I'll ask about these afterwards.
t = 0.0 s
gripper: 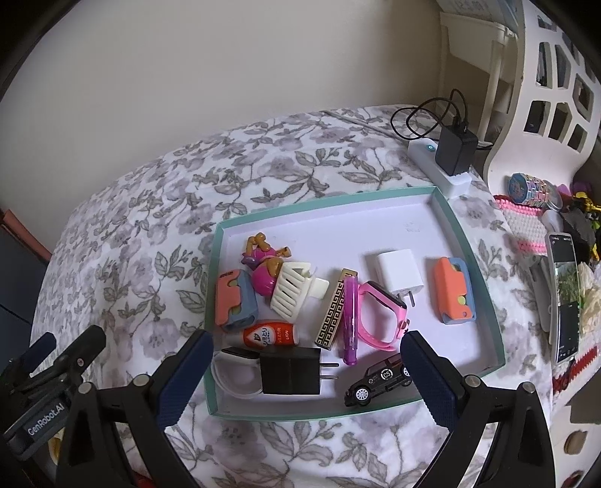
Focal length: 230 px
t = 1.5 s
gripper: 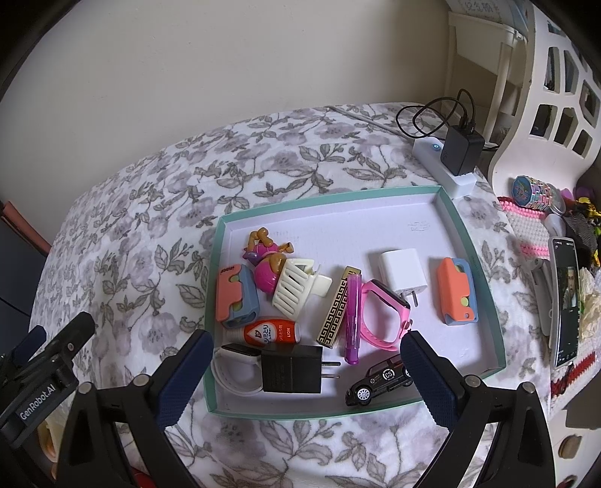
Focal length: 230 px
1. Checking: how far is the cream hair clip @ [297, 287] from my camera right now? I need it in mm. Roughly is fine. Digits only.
199
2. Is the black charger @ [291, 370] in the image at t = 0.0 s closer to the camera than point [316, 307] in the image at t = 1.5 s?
yes
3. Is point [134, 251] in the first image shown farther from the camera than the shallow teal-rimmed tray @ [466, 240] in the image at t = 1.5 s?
yes
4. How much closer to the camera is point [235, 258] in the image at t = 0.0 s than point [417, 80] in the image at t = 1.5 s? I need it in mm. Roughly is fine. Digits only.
132
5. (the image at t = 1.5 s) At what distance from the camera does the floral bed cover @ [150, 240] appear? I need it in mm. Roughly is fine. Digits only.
344
